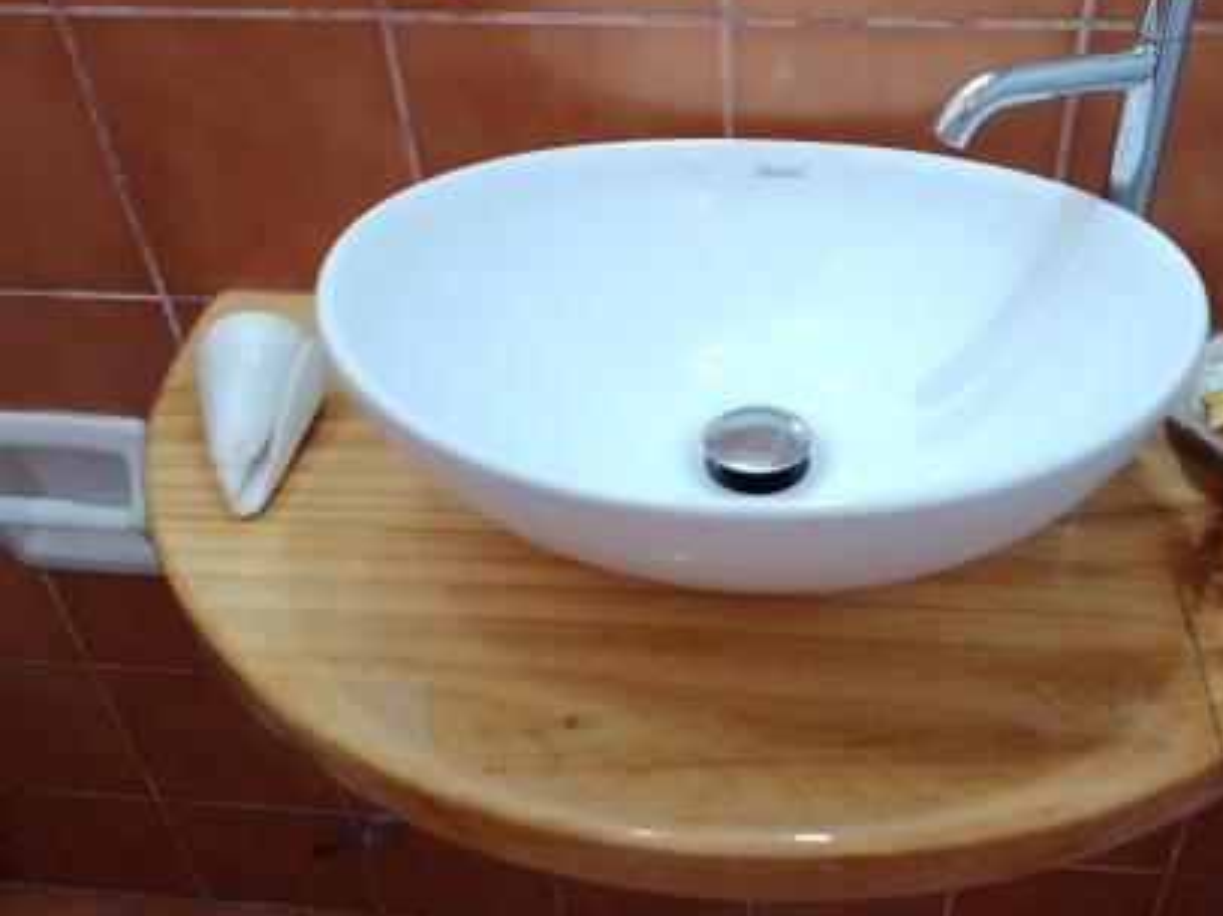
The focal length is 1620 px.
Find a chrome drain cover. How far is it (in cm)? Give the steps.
Location: (757, 450)
Edges: (703, 450), (808, 450)
Size in pixels = 808 - 703 = 105 px
Actual size ≈ 5.7 cm
Distance from the camera = focal length * actual size / size in pixels = 1620 * 5.7 / 105 = 87.9 cm
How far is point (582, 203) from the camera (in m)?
0.937
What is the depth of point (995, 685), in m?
0.760
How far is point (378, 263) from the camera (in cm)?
84.4
